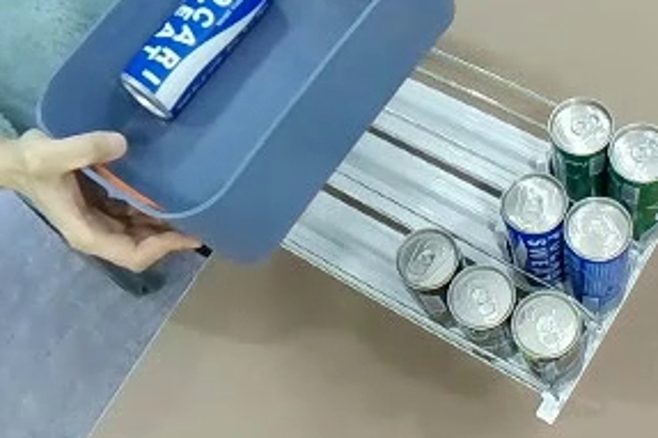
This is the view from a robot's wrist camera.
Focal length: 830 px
### Report the point-to-point distance between the blue can at pixel column 166, row 74 and the dark can at pixel column 533, row 209. Report lengths in mm. Leave out the unit.
297

### The dark can at pixel column 533, row 209 — how wide is it in reality? Report lengths in mm. Leave out the unit.
43

